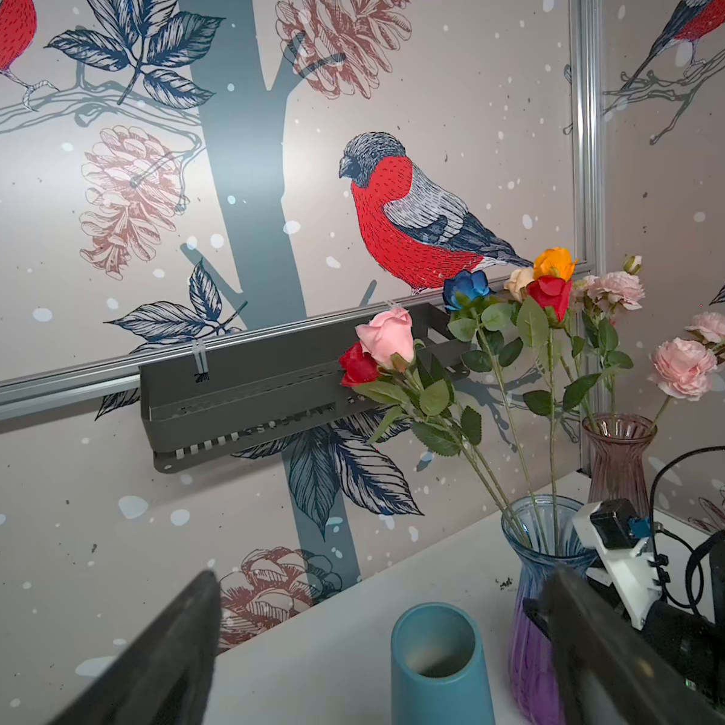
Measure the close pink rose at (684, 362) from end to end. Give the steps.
True span ≈ 7.2 cm
Edge pixels: (674, 397), (691, 340)
Span in pixels = sqrt((691 - 674)^2 + (397 - 340)^2) = 59 px
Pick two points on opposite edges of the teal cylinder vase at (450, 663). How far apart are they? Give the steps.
True span ≈ 7.0 cm
Edge pixels: (391, 664), (485, 663)
Span in pixels = sqrt((485 - 391)^2 + (664 - 663)^2) = 94 px
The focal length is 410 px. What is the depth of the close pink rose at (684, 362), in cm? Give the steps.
Depth = focal length * true span / span in pixels = 410 * 7.2 / 59 = 50.0 cm
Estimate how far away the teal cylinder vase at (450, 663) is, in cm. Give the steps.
Depth = focal length * true span / span in pixels = 410 * 7.0 / 94 = 30.5 cm
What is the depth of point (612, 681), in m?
0.069
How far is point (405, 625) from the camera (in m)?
0.342
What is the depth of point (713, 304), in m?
0.645
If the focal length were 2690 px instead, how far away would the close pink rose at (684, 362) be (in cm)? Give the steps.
Depth = focal length * true span / span in pixels = 2690 * 7.2 / 59 = 328.3 cm
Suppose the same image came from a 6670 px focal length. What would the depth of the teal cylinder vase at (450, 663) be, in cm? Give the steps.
Depth = focal length * true span / span in pixels = 6670 * 7.0 / 94 = 496.7 cm
